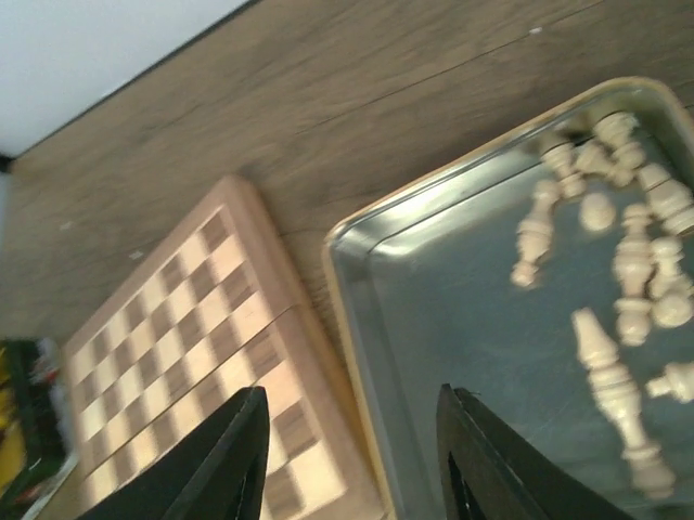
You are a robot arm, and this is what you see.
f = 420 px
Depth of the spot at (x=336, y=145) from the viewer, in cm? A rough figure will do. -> 34 centimetres
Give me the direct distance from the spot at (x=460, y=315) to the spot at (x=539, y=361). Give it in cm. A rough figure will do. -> 5 centimetres
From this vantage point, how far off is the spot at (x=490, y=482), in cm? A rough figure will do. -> 6 centimetres
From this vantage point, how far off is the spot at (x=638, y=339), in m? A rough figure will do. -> 0.20 metres
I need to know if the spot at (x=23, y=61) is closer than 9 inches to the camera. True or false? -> false
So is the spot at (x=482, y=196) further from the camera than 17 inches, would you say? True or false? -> false
